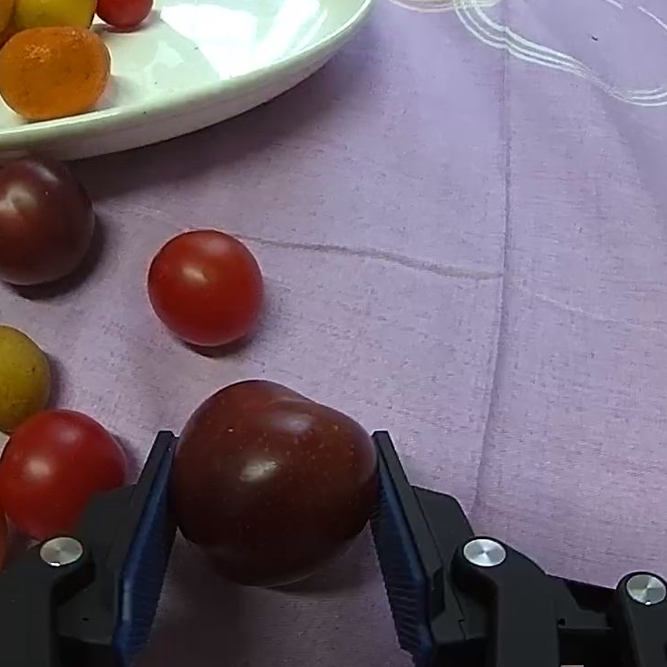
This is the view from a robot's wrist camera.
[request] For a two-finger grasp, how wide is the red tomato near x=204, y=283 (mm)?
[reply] 30 millimeters
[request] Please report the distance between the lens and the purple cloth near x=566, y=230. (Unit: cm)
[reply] 17.4 centimeters
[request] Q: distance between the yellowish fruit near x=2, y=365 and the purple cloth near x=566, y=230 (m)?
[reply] 0.180 meters
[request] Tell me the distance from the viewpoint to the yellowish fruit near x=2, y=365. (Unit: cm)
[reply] 12.8 centimeters
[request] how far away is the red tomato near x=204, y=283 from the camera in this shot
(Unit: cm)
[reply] 13.9 centimeters
